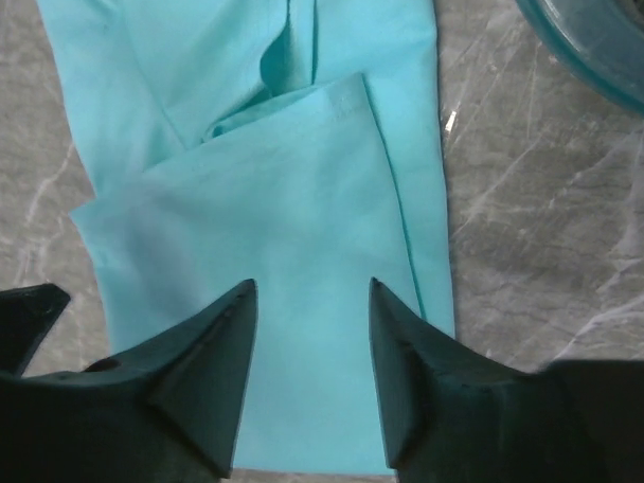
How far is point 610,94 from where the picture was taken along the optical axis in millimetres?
111

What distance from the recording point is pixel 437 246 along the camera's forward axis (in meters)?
0.21

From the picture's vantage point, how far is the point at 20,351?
0.18 meters

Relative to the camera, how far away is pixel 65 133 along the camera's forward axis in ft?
0.92

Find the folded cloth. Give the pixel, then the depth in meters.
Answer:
(244, 124), 0.214 meters

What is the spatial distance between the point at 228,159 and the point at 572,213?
0.17m

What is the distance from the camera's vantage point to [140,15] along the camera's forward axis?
9.34 inches

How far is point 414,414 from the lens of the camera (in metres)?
0.07

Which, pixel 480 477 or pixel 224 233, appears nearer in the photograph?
pixel 480 477

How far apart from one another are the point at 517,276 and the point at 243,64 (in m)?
0.17

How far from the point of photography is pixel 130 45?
245mm

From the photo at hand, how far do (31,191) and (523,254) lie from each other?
330 millimetres

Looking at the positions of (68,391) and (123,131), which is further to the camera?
(123,131)

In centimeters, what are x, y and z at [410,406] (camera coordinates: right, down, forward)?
(1.6, 2.9, 7.4)

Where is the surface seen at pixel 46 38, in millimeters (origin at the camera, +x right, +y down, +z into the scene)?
(-180, -132, 269)

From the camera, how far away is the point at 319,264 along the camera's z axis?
22.9 centimetres

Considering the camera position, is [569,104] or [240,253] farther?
[240,253]

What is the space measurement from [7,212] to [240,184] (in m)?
0.22
